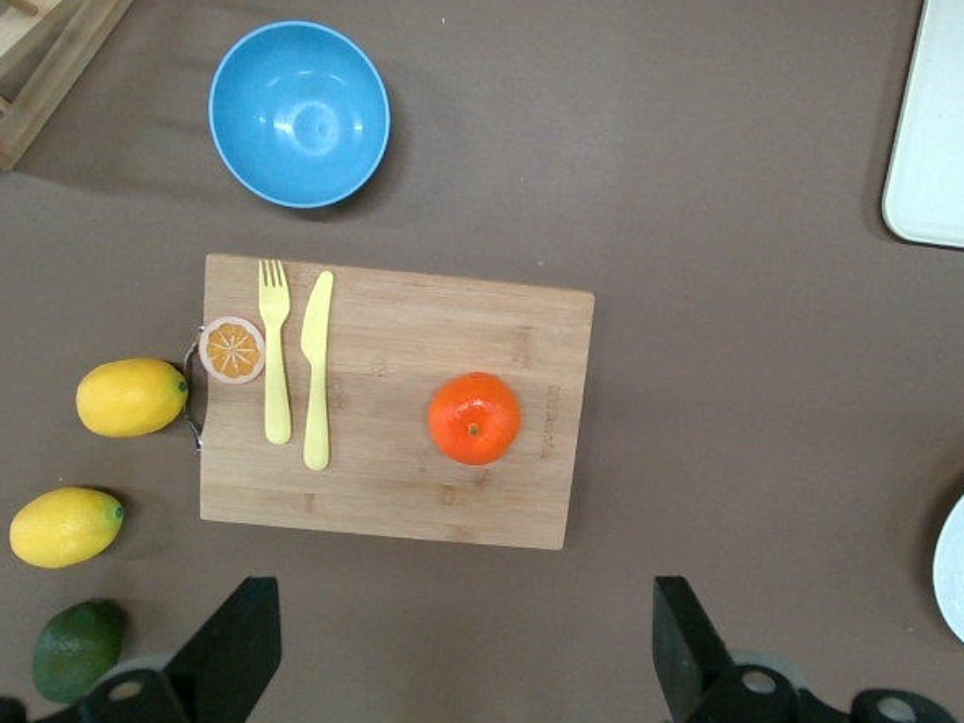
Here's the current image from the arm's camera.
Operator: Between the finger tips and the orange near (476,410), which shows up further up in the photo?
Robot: the orange near (476,410)
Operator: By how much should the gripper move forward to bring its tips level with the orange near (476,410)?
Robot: about 337 mm
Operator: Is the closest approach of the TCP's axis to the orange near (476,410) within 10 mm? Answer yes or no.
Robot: no
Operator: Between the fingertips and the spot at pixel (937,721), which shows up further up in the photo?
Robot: the fingertips
